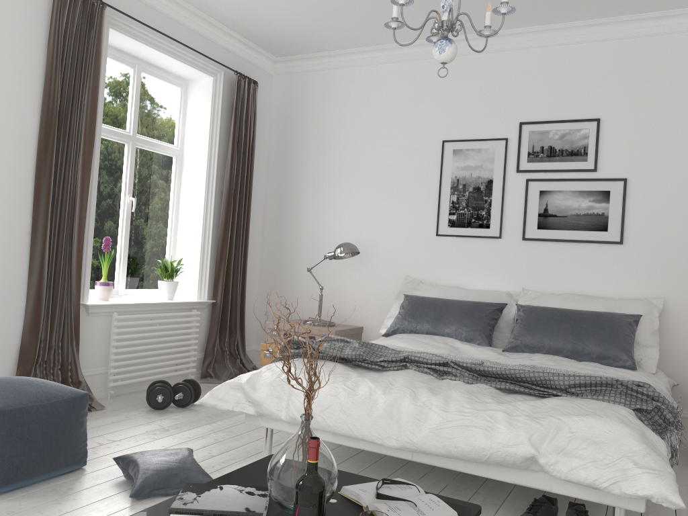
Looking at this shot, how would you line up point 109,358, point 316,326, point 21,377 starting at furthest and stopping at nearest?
point 316,326, point 109,358, point 21,377

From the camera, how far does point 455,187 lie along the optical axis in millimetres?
4974

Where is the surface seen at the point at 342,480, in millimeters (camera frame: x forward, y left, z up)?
(2061, 3, -768)

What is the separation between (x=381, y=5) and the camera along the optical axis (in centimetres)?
447

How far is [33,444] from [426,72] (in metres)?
4.08

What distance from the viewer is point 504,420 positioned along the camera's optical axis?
2452 millimetres

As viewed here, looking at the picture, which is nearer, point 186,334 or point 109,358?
point 109,358

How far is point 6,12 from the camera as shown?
349 centimetres

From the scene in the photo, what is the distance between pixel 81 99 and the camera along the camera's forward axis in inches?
153

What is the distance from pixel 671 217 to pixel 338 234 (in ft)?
8.79

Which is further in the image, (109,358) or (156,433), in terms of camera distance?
(109,358)

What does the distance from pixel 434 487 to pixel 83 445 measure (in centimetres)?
170

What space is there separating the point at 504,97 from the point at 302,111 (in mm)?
1923

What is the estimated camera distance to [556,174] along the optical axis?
461cm

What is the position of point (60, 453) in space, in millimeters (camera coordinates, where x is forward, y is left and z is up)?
(2661, 1268, -872)

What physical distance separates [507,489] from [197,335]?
2.89 meters

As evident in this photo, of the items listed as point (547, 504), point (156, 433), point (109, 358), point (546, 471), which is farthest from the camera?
point (109, 358)

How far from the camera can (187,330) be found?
15.9 ft

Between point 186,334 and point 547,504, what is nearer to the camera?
point 547,504

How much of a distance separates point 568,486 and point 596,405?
384 millimetres

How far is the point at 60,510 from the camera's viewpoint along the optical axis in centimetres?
238

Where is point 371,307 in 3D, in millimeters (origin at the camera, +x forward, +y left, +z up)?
(5285, -247, -438)

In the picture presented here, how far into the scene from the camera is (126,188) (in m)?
4.77
